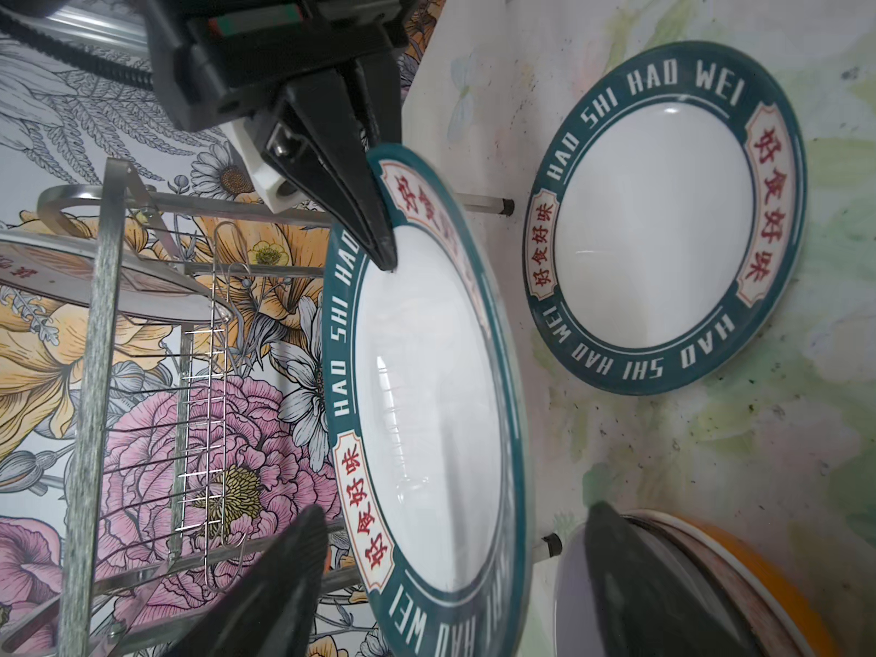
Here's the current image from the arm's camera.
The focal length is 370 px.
**What's the approach distance from the fingertips to the matching plate at column 661, row 217? I need it in mm. Digits only.**
177

**wrist view, fingers at the matching plate at column 661, row 217, up or down?**
up

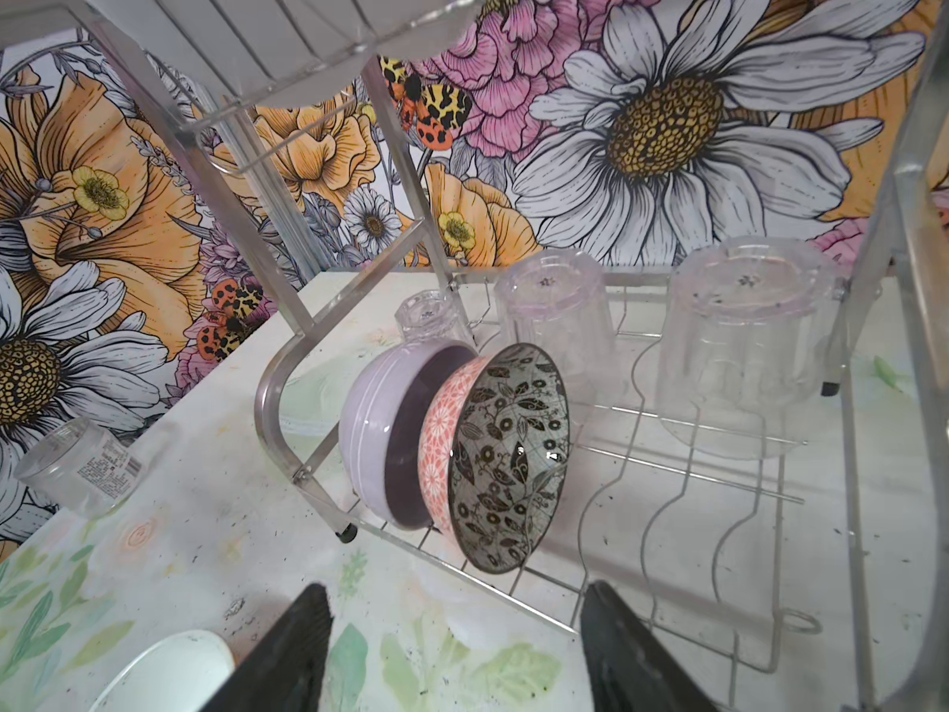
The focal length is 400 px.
**What's the approach distance from the fingertips to the lavender bowl at column 372, row 425? I need it in mm. Digits only.**
115

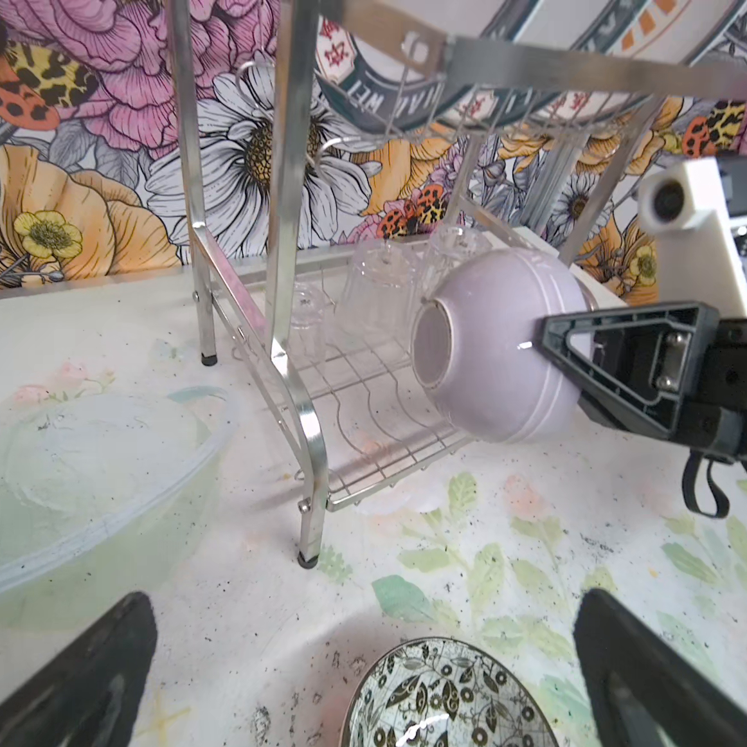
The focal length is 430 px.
**What's the approach distance from the fingertips to the lavender bowl at column 495, row 360? I need it in mm. Digits only.**
146

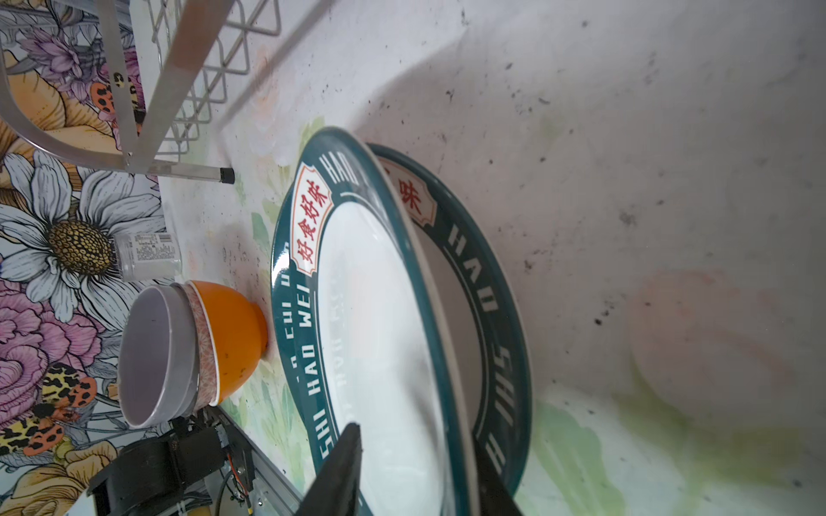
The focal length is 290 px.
**What's the approach distance from the fingertips to the orange bowl at column 232, row 335? I need it in mm. Digits only.**
152

